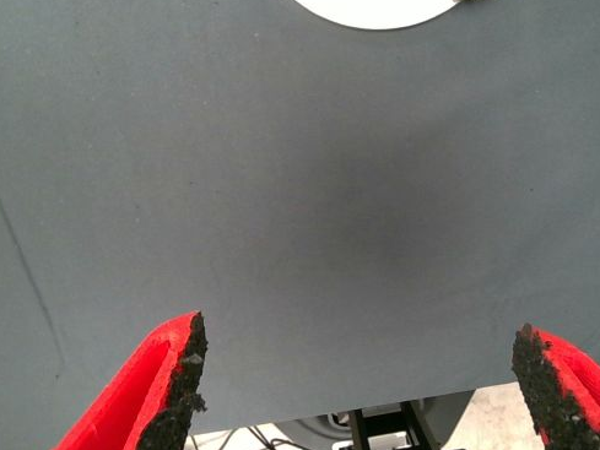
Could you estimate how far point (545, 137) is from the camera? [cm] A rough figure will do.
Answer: 27
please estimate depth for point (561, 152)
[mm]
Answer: 277
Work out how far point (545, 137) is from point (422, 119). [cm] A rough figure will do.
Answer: 7
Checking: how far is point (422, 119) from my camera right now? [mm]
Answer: 268
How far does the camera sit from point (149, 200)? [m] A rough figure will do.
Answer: 0.28
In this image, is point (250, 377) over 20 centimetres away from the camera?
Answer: Yes.
